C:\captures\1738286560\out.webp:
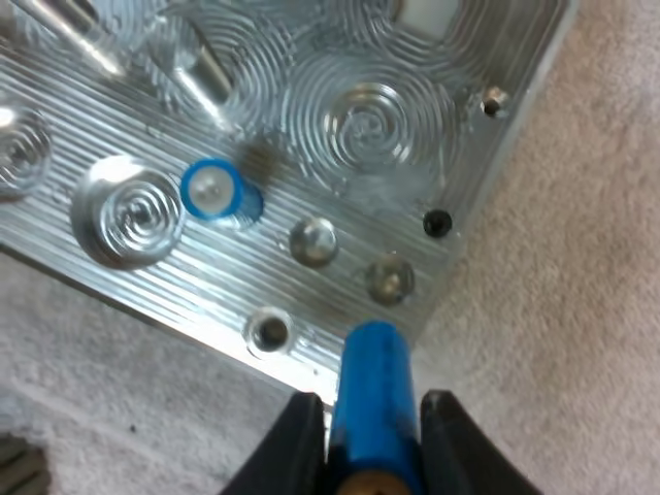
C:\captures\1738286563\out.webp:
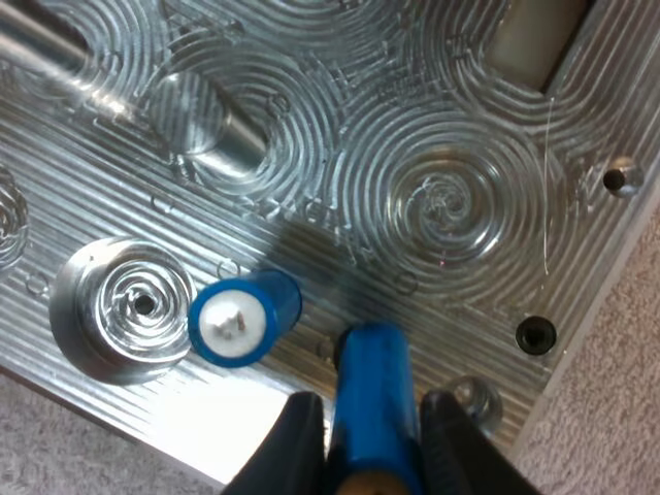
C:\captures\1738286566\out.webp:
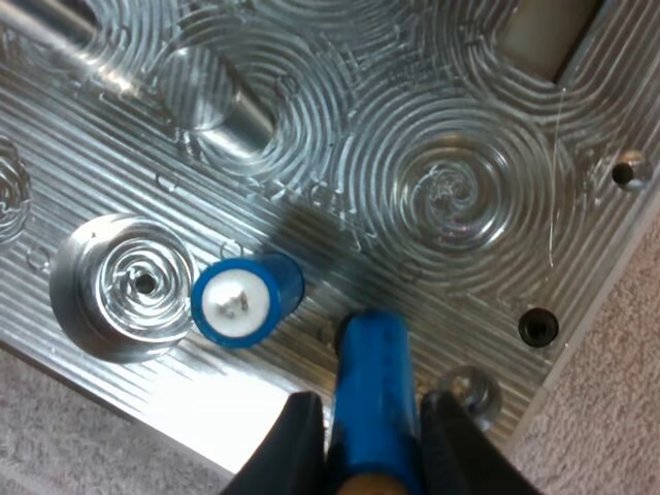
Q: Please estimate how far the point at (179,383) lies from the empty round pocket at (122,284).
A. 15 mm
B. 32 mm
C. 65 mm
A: B. 32 mm
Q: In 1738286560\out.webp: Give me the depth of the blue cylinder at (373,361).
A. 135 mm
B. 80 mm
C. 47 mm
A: A. 135 mm
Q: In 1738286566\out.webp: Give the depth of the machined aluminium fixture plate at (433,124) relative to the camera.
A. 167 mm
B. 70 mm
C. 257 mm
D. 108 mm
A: A. 167 mm
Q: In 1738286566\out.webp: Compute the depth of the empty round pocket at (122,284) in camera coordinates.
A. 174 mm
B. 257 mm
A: A. 174 mm
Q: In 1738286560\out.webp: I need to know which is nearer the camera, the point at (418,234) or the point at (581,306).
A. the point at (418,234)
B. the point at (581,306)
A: A. the point at (418,234)
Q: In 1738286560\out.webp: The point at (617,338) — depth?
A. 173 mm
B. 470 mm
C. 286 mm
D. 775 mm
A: C. 286 mm
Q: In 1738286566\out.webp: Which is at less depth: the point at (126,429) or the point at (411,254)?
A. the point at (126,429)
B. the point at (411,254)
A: B. the point at (411,254)
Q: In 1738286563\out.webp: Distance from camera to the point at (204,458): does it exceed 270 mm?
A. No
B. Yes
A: A. No
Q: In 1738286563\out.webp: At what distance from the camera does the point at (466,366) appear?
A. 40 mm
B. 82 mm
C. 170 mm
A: C. 170 mm
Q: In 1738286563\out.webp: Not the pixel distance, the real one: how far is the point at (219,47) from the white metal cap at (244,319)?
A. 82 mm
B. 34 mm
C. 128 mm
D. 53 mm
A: A. 82 mm
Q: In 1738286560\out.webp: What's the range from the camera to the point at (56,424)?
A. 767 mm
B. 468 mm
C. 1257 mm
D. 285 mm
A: D. 285 mm
